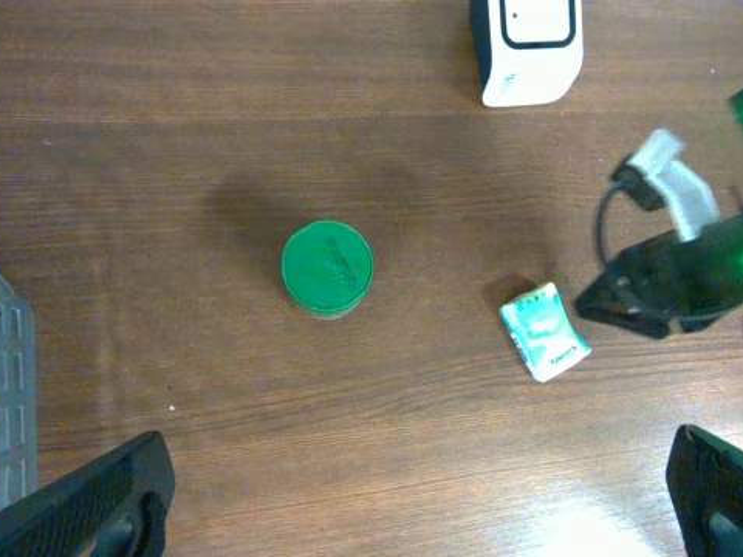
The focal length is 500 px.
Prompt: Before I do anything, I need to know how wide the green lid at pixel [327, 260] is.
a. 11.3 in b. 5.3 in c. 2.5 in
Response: c. 2.5 in

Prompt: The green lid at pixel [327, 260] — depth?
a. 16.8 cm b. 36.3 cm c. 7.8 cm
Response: b. 36.3 cm

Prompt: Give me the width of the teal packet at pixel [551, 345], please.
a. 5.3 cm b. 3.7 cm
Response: a. 5.3 cm

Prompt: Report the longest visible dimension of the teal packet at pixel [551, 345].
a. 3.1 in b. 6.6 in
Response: a. 3.1 in

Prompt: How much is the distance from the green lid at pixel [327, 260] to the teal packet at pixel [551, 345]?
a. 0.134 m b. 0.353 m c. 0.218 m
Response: c. 0.218 m

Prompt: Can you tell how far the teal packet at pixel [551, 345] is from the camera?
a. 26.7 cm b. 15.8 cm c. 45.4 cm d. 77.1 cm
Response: c. 45.4 cm

